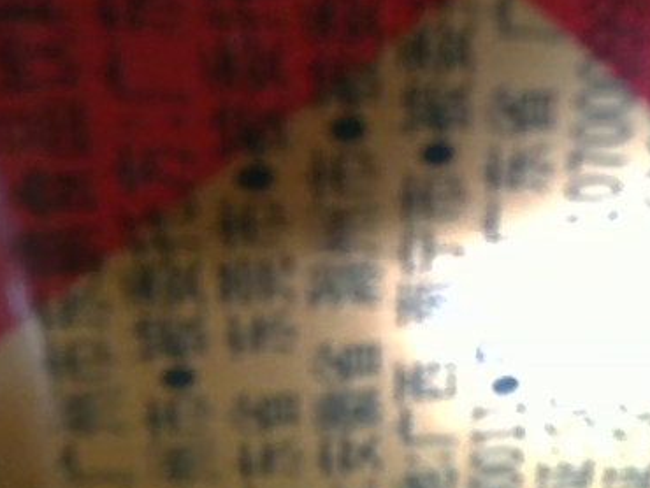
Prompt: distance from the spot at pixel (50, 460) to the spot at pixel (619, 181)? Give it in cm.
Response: about 4.0 centimetres

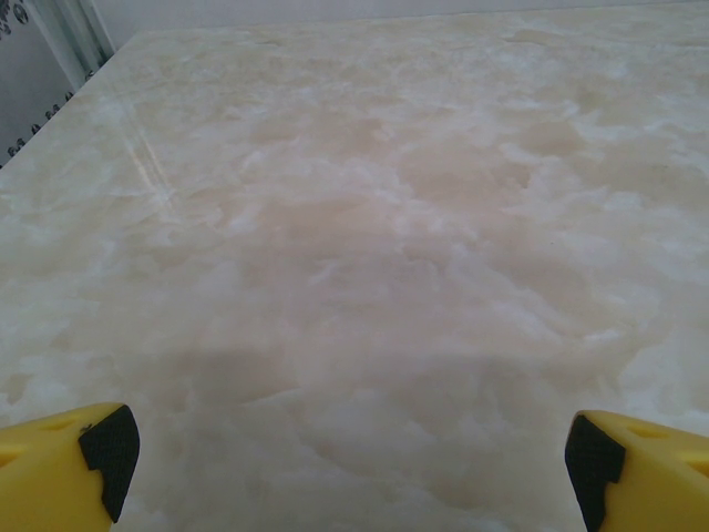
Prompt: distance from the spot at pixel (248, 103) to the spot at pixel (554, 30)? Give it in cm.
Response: about 25.3 centimetres

